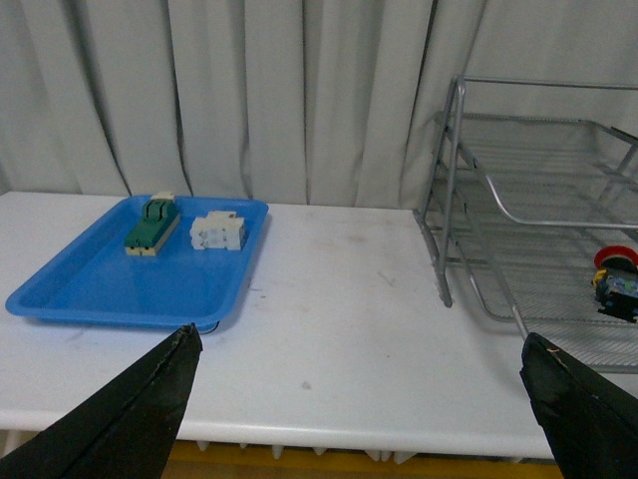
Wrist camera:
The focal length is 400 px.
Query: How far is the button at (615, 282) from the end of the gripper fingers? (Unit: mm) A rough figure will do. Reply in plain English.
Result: It's 381 millimetres.
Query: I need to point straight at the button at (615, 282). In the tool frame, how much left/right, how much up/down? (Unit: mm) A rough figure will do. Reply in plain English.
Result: The gripper should go 271 millimetres to the right and 146 millimetres down.
